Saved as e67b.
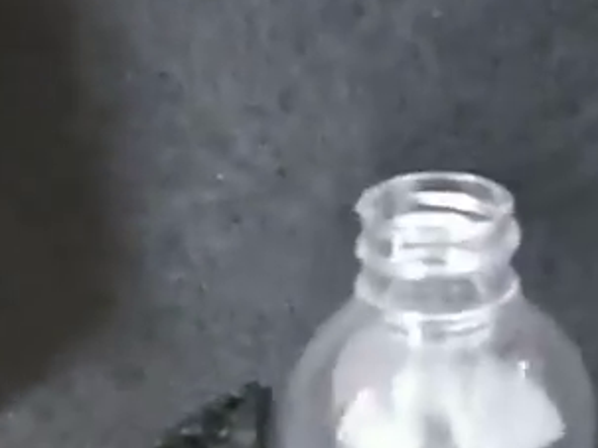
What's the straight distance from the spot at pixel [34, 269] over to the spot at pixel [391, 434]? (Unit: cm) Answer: 6.5 centimeters.
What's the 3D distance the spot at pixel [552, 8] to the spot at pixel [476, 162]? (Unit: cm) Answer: 2.2 centimeters.
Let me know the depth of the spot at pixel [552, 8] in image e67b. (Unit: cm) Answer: 11.6 centimeters.
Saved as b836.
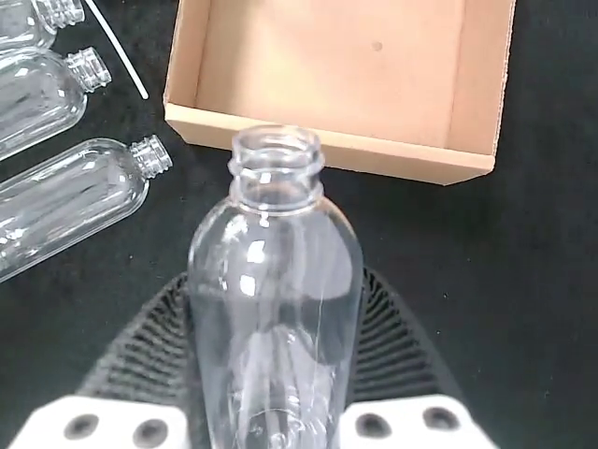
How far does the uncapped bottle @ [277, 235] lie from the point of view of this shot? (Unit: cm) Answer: 10.4 centimeters.
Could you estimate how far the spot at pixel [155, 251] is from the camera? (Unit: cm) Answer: 23.7 centimeters.
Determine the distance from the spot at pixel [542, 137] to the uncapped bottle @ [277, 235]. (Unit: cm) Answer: 22.1 centimeters.
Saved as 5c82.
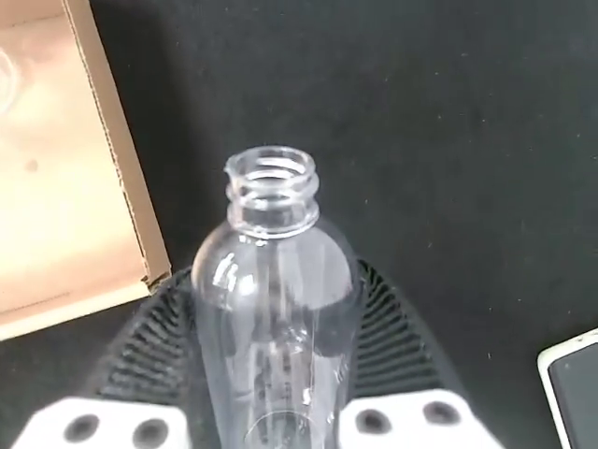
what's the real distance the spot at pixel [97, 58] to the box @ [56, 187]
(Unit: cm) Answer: 6.8 centimeters.
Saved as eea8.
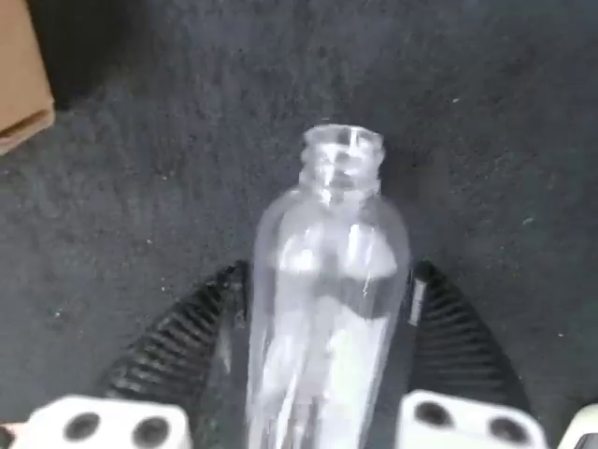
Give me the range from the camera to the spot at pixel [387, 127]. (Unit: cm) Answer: 11.7 centimeters.
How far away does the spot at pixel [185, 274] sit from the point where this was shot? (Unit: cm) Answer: 15.3 centimeters.
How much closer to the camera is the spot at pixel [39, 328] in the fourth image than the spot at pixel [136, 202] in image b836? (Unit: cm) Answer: 4.2 centimeters.
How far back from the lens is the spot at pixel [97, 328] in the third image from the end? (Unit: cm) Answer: 23.3 centimeters.
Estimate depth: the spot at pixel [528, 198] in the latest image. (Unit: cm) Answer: 12.3 centimeters.
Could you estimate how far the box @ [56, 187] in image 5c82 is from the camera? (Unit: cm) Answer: 21.6 centimeters.
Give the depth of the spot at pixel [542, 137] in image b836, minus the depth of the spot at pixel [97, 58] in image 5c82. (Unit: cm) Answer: 6.1 centimeters.
